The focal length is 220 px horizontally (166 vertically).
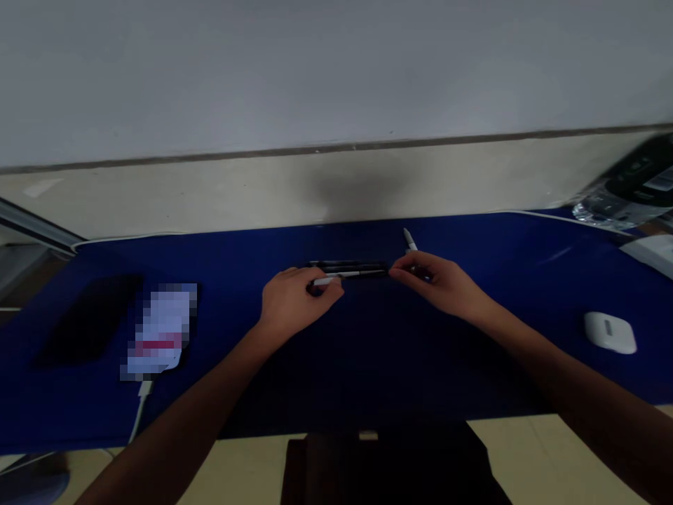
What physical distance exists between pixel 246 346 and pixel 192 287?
7.52 inches

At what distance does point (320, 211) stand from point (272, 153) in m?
0.139

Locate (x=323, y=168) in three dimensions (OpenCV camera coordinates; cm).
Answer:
(-2.0, -17.3, 34.0)

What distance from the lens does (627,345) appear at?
25.9 cm

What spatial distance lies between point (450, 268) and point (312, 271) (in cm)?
17.0

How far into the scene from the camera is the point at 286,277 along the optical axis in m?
0.274

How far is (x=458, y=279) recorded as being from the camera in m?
0.254

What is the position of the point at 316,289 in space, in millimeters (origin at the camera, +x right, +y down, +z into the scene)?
(-27, 67, 304)

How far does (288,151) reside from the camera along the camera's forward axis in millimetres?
320

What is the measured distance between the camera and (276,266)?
0.385 m

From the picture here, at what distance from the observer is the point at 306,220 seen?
1.355 feet

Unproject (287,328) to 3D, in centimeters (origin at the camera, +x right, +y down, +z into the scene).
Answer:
(-5.7, 11.8, 26.1)

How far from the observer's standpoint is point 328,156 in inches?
12.88

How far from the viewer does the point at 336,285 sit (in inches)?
10.76

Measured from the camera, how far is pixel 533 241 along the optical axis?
430 millimetres

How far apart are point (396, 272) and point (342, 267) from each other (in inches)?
4.46

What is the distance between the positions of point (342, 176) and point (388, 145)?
0.088 m

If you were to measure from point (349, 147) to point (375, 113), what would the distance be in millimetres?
68
